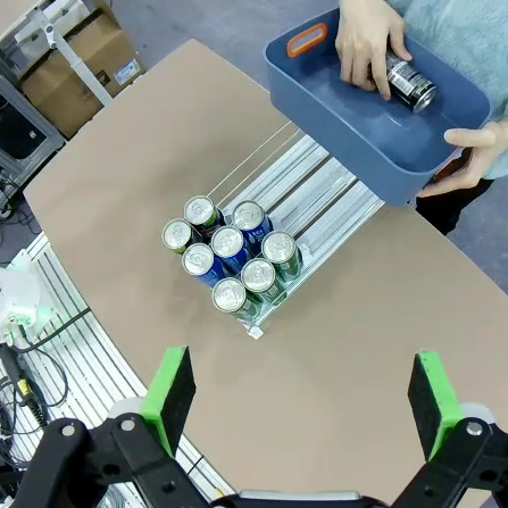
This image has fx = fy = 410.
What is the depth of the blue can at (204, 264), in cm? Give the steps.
Real size ≈ 4.4 cm
Opposite edges: (194, 275), (214, 255)
Apparent size = sqrt((214 - 194)^2 + (275 - 255)^2) = 28 px
Distance from the camera = focal length * real size / apparent size = 410 * 4.4 / 28 = 64.4 cm
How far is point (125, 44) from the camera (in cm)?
179.3
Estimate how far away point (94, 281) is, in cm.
78.6
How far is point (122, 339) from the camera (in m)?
0.745
